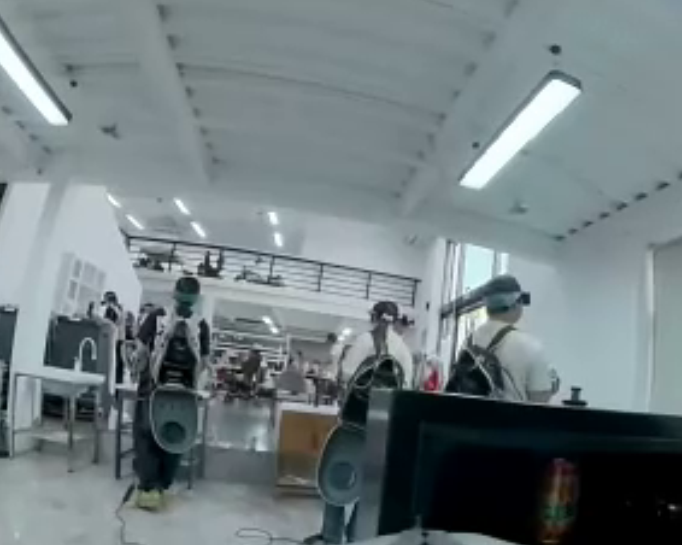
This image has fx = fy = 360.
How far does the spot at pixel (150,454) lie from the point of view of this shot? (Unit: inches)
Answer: 87.7 inches
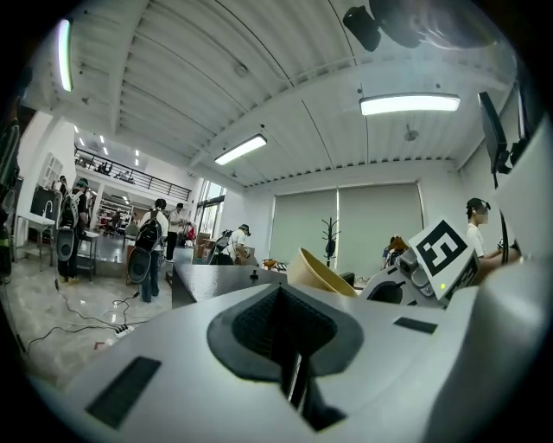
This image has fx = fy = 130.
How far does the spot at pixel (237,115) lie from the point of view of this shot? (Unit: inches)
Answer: 59.2 inches
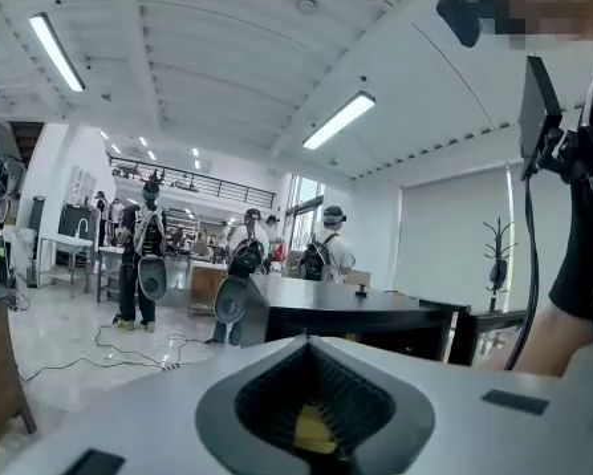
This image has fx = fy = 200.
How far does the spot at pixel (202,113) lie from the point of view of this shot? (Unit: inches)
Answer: 94.3 inches
